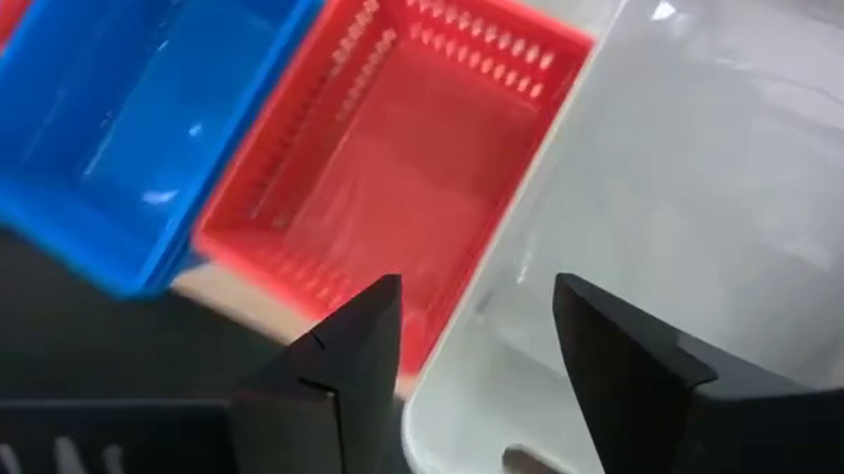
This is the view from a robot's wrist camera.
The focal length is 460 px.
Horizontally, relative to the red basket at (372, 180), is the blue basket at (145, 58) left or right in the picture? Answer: Left
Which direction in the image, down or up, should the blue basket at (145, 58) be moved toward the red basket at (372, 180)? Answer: Down
